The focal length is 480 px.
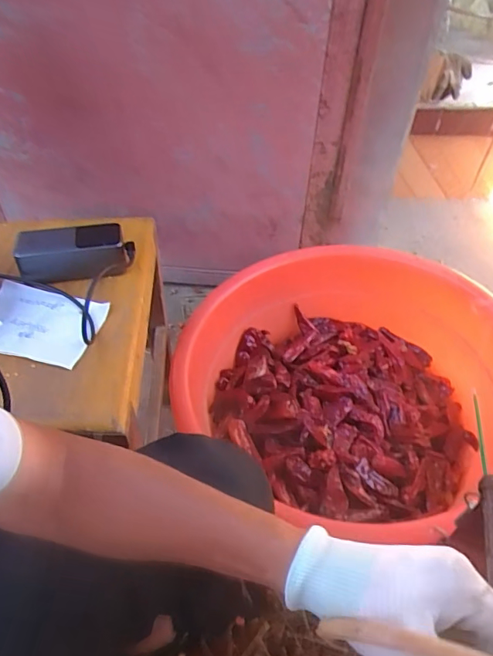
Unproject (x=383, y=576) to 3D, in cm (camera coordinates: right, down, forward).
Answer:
(7.6, 13.8, 26.6)

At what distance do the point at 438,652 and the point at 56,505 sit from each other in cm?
26.3

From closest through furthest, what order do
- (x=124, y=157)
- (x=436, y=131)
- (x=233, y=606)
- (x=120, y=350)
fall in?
(x=120, y=350) → (x=233, y=606) → (x=124, y=157) → (x=436, y=131)

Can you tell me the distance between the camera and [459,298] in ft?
2.896

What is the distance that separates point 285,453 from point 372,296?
1.231 feet

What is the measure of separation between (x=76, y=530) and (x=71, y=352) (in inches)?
8.50

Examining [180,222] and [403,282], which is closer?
[403,282]

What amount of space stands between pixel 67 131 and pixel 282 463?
73.7 centimetres

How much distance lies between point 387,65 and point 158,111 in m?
0.427

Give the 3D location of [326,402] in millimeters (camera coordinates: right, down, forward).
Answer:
(136, 127, 817)

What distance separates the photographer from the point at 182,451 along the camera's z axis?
435 millimetres

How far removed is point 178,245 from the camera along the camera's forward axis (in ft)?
3.644

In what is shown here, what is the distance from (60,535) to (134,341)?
24.0cm

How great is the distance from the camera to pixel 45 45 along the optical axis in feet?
2.710

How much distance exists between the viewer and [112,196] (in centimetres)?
101.1

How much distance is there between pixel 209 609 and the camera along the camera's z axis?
0.690m

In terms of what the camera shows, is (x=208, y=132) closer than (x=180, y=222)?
Yes

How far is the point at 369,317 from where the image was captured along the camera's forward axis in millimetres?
994

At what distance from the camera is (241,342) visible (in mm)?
965

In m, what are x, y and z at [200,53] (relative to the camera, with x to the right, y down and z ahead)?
(-0.080, -0.475, 0.834)

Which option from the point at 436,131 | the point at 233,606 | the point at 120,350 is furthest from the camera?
the point at 436,131

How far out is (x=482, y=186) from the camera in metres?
1.380

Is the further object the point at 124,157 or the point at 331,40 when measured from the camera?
the point at 124,157
